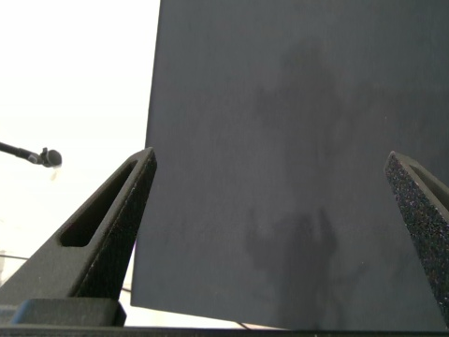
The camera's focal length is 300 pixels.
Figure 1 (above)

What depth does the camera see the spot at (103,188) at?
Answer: 9.6 cm.
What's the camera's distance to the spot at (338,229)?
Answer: 43.6 cm, roughly.
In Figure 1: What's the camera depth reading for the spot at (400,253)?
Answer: 41.2 cm.
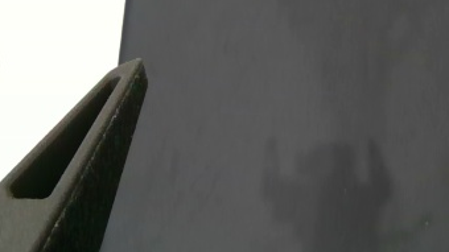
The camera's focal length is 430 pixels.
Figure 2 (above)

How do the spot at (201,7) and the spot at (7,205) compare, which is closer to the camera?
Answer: Closer: the spot at (7,205)
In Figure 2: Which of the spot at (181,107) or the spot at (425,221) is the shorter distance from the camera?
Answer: The spot at (425,221) is nearer the lens.
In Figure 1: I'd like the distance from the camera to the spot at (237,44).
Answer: Somewhere near 50.4 cm.
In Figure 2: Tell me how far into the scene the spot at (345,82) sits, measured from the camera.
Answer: About 44.7 cm.
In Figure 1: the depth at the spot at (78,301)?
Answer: Looks like 6.9 cm.
